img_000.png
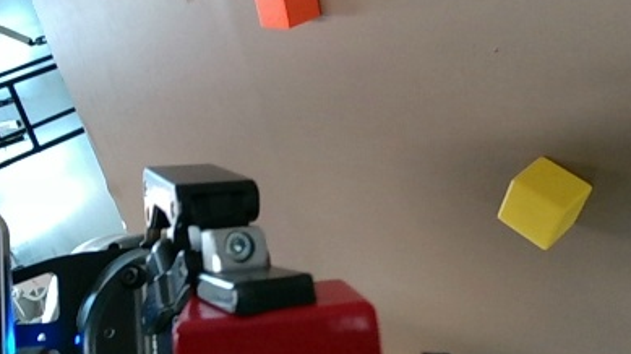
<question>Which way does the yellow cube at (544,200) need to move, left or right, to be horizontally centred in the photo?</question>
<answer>left</answer>
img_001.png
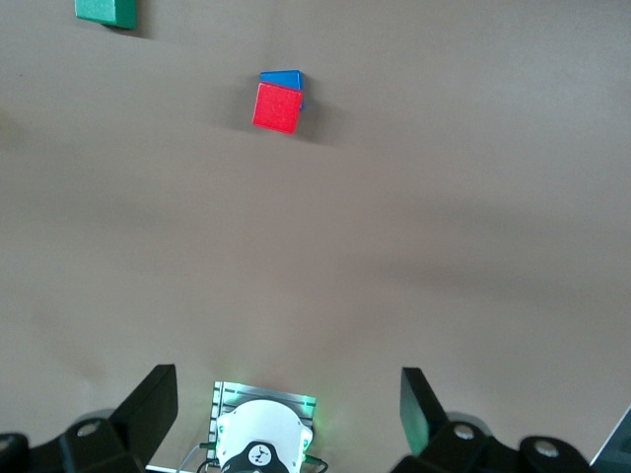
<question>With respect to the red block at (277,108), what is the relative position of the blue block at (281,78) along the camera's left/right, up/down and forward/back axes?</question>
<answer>0.1 cm to the right / 4.9 cm up / 3.1 cm forward</answer>
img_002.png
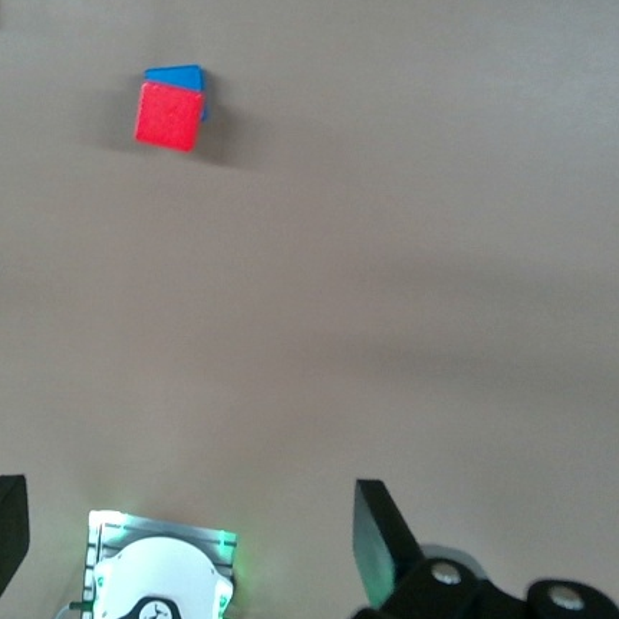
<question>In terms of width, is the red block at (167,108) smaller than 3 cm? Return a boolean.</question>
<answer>false</answer>
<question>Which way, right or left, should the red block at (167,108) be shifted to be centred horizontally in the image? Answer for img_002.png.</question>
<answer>right</answer>
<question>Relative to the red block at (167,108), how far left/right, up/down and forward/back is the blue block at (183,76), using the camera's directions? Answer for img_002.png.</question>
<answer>1.0 cm to the right / 4.1 cm up / 3.6 cm forward</answer>
